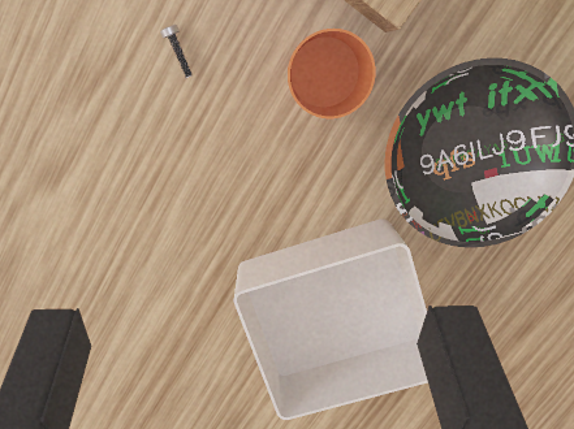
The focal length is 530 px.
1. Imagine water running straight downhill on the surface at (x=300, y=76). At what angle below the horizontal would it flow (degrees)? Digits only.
0
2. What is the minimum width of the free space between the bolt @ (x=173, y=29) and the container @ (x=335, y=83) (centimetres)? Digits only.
4.9
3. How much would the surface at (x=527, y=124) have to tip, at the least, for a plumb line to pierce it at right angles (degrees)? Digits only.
38
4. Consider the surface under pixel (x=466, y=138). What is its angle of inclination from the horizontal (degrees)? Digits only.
0
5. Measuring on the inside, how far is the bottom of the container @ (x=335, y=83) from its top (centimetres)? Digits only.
3.1
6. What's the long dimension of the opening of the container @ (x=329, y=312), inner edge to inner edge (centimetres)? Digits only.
8.9
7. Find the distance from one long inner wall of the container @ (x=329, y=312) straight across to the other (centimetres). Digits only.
7.9
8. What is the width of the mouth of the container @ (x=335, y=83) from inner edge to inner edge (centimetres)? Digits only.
3.9
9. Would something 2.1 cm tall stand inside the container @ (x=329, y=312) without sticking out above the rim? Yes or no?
yes
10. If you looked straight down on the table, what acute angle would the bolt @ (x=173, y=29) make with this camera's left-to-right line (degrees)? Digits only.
69
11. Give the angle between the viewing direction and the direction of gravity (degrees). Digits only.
17
